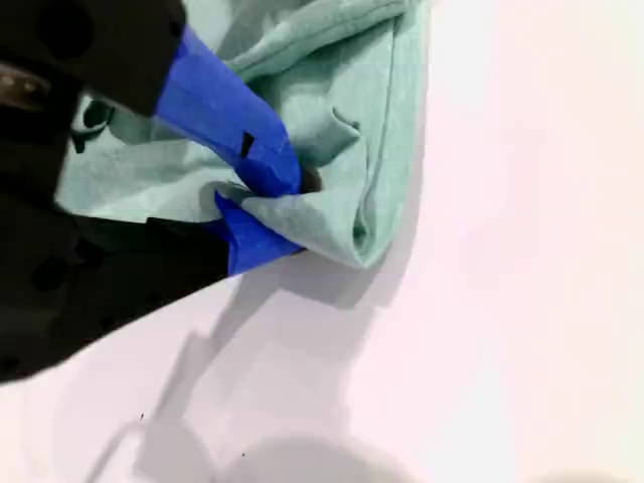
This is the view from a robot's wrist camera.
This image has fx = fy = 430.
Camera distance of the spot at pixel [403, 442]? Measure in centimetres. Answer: About 11.7 cm.
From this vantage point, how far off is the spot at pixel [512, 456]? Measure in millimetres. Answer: About 105 mm.
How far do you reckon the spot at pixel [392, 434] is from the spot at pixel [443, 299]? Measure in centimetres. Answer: About 4.2 cm.
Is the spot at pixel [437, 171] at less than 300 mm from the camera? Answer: Yes.
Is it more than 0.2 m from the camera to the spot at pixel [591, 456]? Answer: No.
